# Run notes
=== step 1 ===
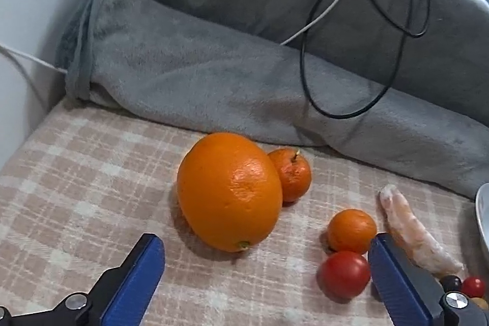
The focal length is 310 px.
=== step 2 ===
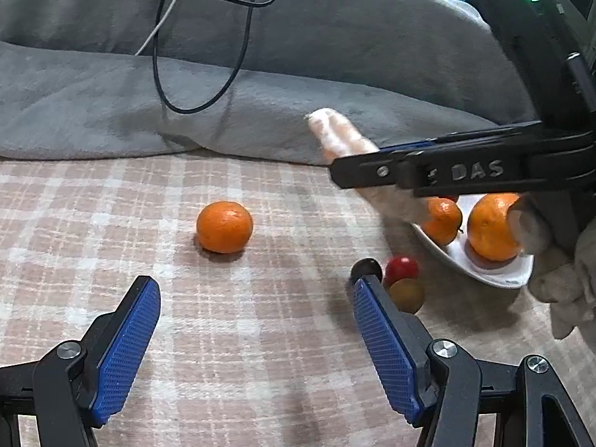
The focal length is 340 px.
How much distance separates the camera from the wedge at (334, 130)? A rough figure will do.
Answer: 21 cm
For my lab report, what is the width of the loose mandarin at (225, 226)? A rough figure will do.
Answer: 4 cm
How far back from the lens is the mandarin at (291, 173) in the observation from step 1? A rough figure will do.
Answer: 22 cm
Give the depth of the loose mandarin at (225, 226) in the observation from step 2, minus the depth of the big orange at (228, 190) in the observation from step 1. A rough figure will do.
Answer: 4 cm
